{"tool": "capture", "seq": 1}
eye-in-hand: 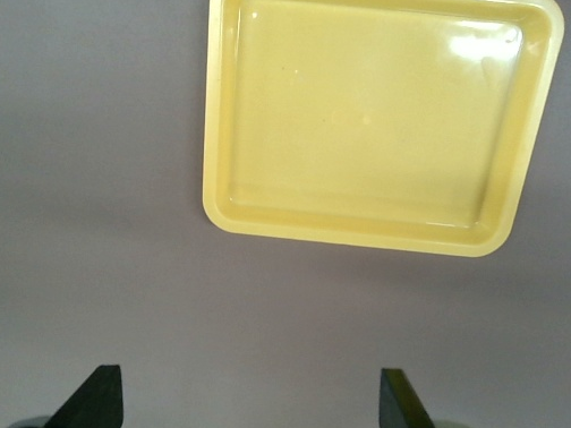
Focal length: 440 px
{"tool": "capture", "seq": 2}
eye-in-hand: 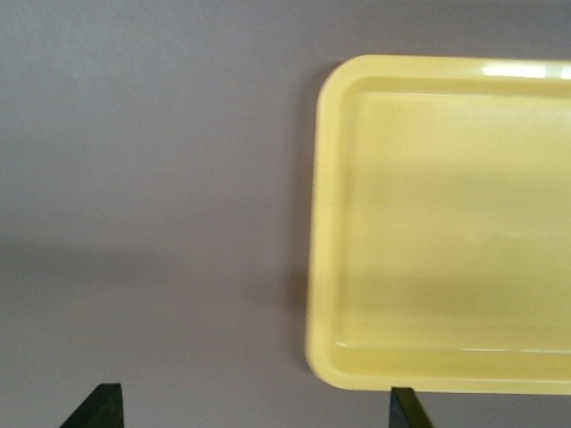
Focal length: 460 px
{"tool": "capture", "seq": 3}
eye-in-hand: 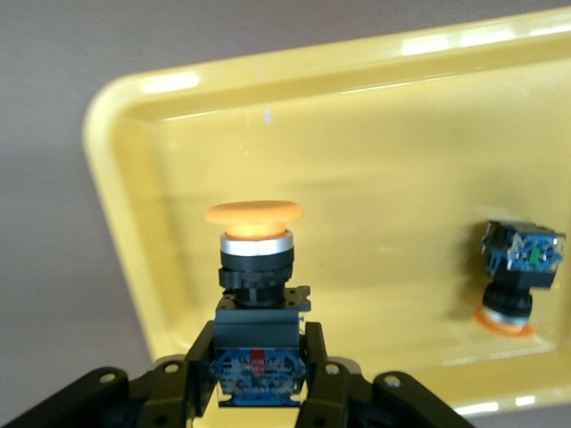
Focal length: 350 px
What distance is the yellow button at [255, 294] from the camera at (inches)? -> ~5.3 inches
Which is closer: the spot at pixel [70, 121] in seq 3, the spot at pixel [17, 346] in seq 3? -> The spot at pixel [70, 121] in seq 3
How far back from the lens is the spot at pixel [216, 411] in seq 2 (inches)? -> ~16.2 inches
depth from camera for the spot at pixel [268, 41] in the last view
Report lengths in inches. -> ~7.8 inches
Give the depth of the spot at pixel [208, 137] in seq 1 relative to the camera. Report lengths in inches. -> ~17.9 inches
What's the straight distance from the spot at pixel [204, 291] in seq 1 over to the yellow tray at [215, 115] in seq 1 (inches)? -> ~8.5 inches
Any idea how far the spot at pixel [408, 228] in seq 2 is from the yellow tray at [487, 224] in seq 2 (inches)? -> ~2.5 inches
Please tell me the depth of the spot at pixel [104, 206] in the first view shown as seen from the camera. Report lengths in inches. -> ~20.0 inches
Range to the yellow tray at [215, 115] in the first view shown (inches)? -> ~17.6 inches
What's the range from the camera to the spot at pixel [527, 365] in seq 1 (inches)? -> ~21.5 inches
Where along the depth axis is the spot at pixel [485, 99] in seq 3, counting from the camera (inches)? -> ~8.4 inches
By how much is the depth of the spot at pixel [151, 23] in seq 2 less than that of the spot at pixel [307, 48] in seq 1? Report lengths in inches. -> 4.3 inches
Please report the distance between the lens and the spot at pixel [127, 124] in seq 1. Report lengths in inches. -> ~18.8 inches
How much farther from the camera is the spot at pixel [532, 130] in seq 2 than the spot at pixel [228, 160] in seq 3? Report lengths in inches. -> 5.3 inches
